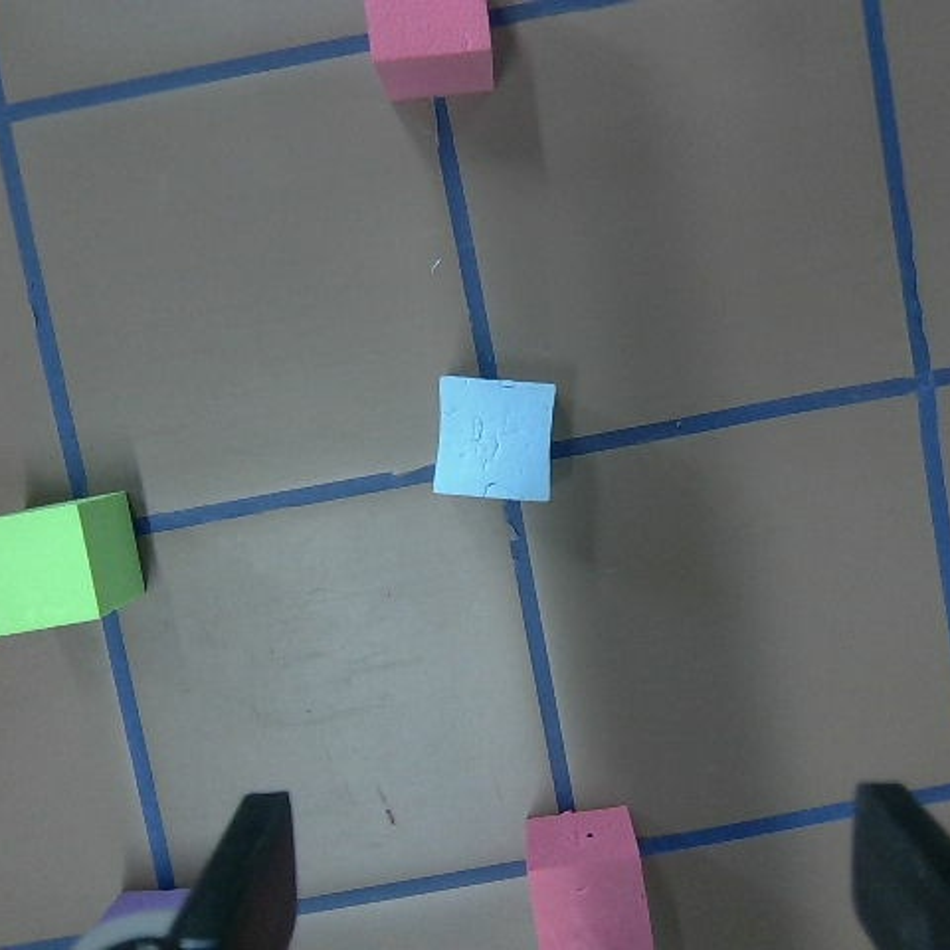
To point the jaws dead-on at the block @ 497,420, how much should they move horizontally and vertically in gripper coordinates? Shift 14 mm to the left and 52 mm up.
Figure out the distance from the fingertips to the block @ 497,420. Estimated at 318 mm.
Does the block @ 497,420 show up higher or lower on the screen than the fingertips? In the shot, the block @ 497,420 appears higher than the fingertips.
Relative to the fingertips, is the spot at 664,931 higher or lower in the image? In the image, the spot at 664,931 appears lower than the fingertips.
